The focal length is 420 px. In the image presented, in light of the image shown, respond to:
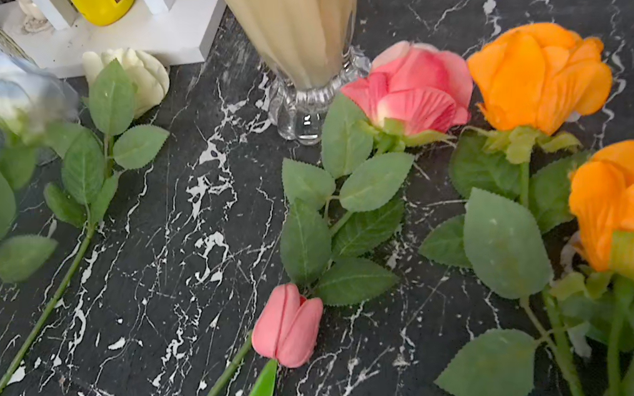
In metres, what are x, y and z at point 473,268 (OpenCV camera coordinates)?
(0.089, 0.040, 0.264)

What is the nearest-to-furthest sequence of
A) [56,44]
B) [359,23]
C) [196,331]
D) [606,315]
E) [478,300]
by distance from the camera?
[606,315], [478,300], [196,331], [359,23], [56,44]

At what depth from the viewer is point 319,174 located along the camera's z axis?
320mm

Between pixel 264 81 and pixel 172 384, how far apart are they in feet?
0.852

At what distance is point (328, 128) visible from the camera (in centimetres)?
32.9

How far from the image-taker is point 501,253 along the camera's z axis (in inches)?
10.20

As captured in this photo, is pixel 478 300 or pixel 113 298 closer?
pixel 478 300

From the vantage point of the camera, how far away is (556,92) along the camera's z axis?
273mm

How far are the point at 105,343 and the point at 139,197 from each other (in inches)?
4.99

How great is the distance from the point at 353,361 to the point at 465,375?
6.0 centimetres

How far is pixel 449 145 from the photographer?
31.9 cm

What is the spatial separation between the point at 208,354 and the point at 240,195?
0.395ft

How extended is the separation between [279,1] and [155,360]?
235 mm

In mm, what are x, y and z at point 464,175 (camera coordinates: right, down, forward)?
(92, -12, 297)

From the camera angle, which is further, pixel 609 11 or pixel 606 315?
pixel 609 11

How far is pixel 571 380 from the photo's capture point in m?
0.221

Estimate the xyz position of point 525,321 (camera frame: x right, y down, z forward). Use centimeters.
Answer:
(11.2, 6.5, 25.2)

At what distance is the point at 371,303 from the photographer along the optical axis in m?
0.273

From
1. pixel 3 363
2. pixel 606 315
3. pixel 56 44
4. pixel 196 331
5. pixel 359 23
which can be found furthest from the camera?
pixel 56 44

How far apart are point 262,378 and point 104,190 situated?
0.227 metres

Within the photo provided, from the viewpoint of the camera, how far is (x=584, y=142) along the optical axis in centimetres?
30.0

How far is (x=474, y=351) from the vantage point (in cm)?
24.3

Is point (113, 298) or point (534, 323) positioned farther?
point (113, 298)
